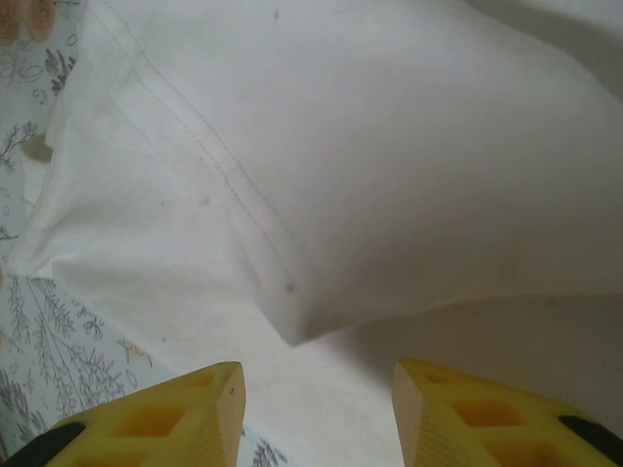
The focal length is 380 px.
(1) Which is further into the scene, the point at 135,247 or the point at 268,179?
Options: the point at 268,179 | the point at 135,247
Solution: the point at 135,247
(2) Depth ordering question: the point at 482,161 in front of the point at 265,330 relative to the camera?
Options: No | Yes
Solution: Yes
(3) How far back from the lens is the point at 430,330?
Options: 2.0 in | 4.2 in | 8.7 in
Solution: 4.2 in
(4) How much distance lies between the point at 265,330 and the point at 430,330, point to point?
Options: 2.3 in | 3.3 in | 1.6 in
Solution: 2.3 in
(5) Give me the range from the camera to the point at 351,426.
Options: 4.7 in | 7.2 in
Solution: 4.7 in
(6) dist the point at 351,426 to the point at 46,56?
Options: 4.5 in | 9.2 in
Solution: 9.2 in
